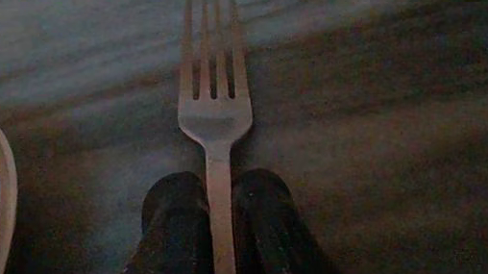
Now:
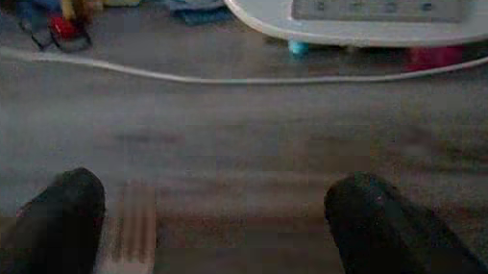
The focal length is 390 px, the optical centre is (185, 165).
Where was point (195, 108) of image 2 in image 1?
out of view
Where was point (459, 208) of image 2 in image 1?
out of view
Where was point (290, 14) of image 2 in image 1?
out of view
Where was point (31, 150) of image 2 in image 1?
[51, 32]
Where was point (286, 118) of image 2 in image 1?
out of view
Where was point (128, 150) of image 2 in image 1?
out of view
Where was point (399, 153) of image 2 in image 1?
out of view
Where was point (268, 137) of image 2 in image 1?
out of view
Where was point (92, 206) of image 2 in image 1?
on the gripper
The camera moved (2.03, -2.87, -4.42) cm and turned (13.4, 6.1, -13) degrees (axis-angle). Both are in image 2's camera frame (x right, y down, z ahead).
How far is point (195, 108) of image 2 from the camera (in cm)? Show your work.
Match in image 1: out of view, so can't triangulate
Estimated depth: about 27.4 cm
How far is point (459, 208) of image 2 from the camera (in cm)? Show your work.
Match in image 1: out of view, so can't triangulate
Estimated depth: about 17.6 cm
